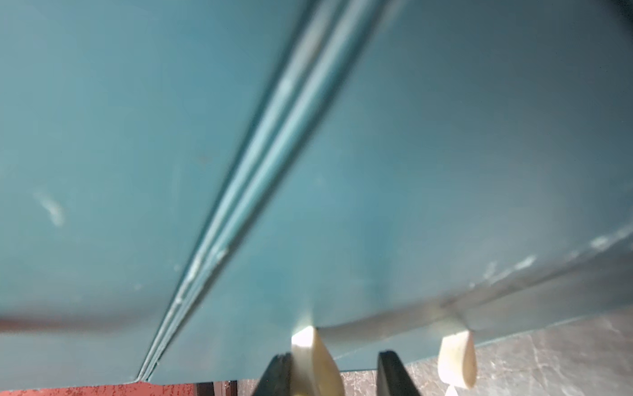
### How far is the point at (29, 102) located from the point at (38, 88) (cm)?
0.2 centimeters.

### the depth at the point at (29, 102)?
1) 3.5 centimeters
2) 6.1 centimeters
1) 3.5 centimeters

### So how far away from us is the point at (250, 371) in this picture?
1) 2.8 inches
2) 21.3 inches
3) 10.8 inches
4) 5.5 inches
4) 5.5 inches

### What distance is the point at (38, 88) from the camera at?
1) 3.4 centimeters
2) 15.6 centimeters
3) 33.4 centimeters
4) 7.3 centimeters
1) 3.4 centimeters

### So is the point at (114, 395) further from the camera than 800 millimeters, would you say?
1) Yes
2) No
2) No

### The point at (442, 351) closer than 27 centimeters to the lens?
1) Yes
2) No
1) Yes

